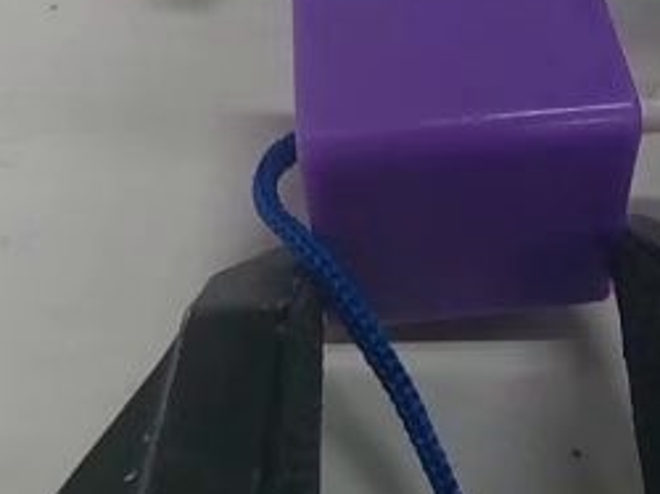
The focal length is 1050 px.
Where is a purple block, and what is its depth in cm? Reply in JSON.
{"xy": [458, 120], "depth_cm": 9.0}
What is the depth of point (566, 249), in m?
0.096
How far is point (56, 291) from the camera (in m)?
0.111
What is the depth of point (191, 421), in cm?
6.8
